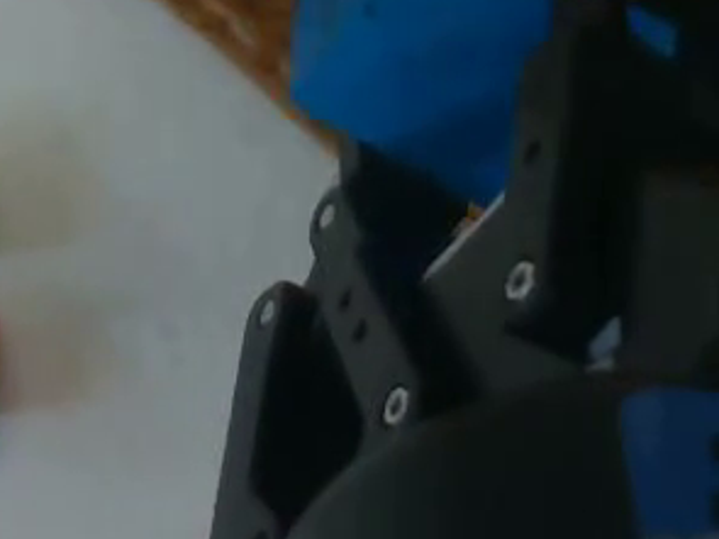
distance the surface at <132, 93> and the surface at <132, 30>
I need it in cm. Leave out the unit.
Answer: 2.2
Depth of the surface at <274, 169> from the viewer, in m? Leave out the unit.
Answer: 0.449
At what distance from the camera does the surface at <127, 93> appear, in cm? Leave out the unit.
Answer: 42.5
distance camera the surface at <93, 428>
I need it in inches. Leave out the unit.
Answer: 20.6
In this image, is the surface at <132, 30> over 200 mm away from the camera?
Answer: yep
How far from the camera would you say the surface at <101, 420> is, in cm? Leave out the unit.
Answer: 52.1
